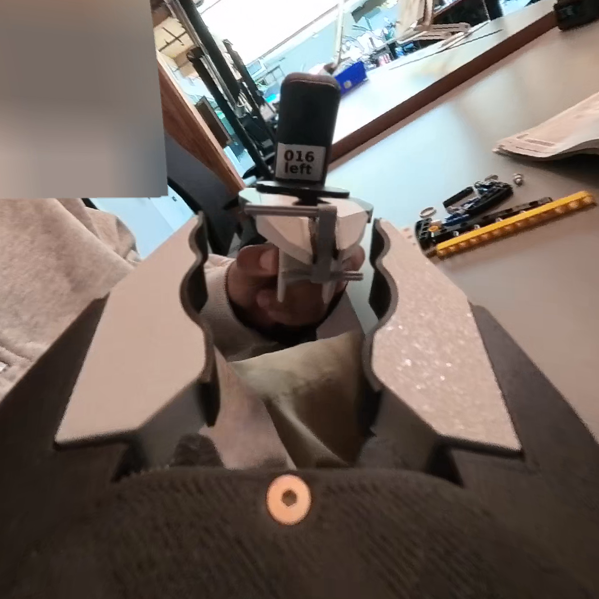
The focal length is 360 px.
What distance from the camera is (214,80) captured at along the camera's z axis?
2.626ft

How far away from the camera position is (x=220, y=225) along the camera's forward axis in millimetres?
1187

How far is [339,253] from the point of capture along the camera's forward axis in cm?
16.1

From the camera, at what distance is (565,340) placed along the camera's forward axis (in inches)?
7.12

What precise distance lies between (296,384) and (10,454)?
288 mm

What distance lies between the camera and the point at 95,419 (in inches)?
2.62

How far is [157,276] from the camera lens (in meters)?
0.10

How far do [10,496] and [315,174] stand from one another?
0.27m

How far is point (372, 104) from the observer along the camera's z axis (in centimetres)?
94.3

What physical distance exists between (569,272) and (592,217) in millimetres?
54

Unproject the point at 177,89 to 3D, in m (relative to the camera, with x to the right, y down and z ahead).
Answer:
(-0.600, -1.044, 1.642)

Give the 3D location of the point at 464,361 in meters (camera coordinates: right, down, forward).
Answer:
(0.034, 0.012, 0.078)

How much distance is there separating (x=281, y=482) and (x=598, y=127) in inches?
14.64

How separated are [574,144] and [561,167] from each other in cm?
2.9

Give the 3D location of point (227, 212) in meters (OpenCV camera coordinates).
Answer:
(-0.262, -0.327, 1.276)

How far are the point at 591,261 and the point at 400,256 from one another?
167mm

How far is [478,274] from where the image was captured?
0.812 ft

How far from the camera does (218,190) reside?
1.35 metres
